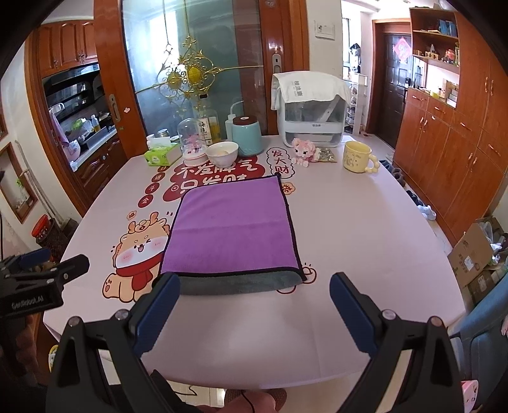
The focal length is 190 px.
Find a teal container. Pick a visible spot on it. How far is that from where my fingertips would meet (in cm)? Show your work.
Where the fingertips would meet: pixel (256, 272), depth ~ 12.9 cm
Teal container: pixel (246, 126), depth ~ 59.9 cm
Ahead = object depth - fingertip depth = 59.9 - 12.9 = 47.0 cm
Right of the fingertips ~ -3.0 cm
Down from the fingertips ~ -34.3 cm
Distance = sqrt(ahead**2 + right**2 + down**2) = sqrt(47.0**2 + (-3.0)**2 + (-34.3)**2) = 58.3 cm
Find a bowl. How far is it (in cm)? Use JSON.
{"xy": [221, 154], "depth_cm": 63.2}
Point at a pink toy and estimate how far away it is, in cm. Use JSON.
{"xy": [305, 151], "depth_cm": 58.2}
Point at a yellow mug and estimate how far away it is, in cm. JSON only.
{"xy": [357, 152], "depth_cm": 51.7}
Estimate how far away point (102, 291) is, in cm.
32.9
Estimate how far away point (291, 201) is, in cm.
49.5
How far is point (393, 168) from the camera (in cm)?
179.2
